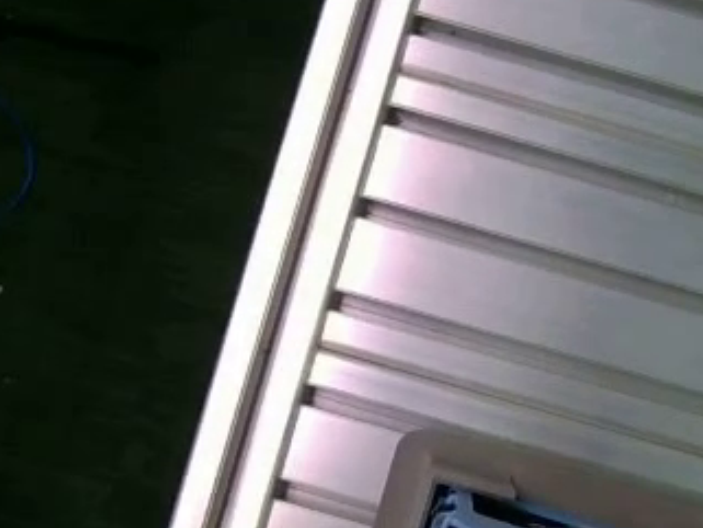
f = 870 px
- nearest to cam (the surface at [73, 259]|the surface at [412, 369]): The surface at [412, 369].
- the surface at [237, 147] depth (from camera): 1.250 meters.
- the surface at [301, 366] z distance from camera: 0.357 meters.
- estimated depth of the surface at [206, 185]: 1.248 meters.
